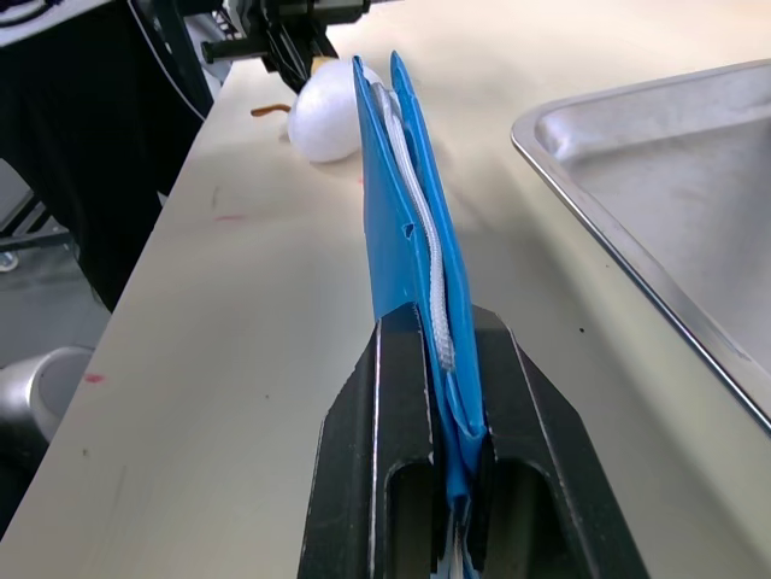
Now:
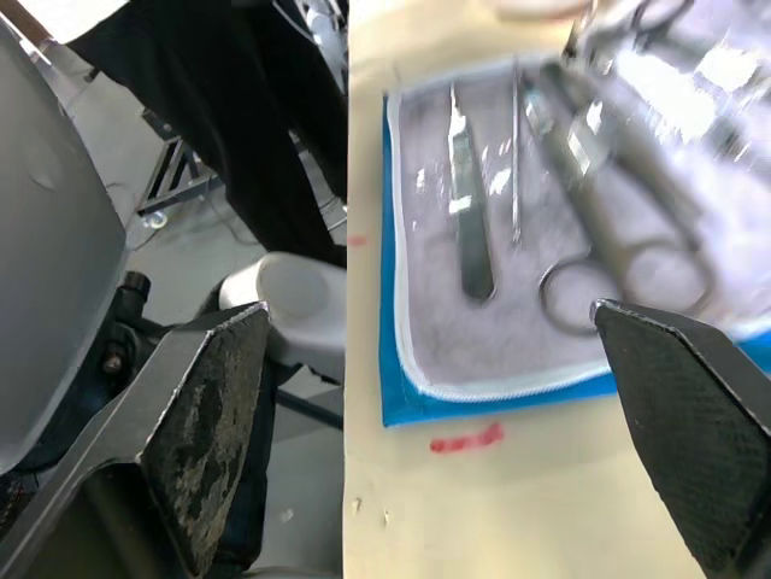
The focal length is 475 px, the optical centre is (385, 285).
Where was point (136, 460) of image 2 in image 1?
on the gripper
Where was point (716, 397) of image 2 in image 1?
on the gripper
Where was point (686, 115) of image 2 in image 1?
hidden
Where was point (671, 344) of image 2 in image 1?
on the gripper
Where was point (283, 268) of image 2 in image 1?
[79, 364]
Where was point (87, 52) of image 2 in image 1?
out of view
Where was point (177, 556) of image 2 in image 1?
on the gripper
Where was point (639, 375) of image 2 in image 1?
on the gripper
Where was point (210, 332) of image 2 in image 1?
on the gripper
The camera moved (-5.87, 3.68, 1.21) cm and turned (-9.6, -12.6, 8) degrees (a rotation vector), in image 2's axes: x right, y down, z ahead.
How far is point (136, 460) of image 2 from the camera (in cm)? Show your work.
Match in image 1: it moves with the camera, so can't triangulate
Estimated depth ≈ 5.3 cm
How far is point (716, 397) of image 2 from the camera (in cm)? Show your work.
Match in image 1: it moves with the camera, so can't triangulate
Estimated depth ≈ 6.2 cm
